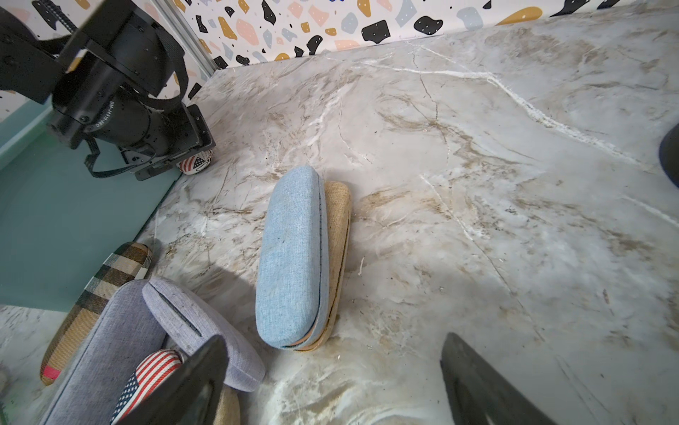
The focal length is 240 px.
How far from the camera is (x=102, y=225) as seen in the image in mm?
316

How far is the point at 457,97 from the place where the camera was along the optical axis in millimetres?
311

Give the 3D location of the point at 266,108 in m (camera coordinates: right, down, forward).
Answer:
(-0.135, -0.190, 0.473)

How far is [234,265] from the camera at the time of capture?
0.294m

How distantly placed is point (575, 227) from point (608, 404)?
0.368ft

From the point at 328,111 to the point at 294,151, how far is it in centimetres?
8.8

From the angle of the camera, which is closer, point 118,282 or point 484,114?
point 484,114

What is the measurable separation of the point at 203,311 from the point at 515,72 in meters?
0.428

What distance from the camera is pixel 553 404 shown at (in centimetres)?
14.8

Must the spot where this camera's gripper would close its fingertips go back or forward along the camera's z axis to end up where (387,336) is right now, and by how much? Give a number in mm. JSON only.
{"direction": "forward", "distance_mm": 103}

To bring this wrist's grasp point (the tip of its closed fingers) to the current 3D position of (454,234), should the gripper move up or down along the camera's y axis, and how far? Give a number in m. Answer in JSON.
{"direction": "up", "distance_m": 0.030}

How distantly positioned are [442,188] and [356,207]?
0.094 meters

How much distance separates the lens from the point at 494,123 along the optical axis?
27.0 centimetres

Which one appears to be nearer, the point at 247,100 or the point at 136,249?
the point at 136,249

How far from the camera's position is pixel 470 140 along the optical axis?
26.9cm

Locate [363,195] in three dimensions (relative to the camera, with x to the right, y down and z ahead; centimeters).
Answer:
(3.4, -1.7, 28.2)

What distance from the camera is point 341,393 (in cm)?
18.9

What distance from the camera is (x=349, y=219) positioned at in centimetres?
25.4

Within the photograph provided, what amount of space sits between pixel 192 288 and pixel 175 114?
218mm

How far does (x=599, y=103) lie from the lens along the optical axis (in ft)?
0.782

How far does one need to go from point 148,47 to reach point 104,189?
181 mm

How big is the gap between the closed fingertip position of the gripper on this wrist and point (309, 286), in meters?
0.080

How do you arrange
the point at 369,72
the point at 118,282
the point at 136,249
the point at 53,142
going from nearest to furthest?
the point at 53,142 < the point at 118,282 < the point at 136,249 < the point at 369,72

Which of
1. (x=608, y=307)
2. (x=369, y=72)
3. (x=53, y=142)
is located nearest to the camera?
(x=608, y=307)

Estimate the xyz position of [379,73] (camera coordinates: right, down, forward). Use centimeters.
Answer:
(7.6, -21.5, 40.0)

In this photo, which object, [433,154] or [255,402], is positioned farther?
[433,154]

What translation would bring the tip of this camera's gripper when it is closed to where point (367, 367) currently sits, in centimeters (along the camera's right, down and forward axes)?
(2.6, 6.6, 9.6)
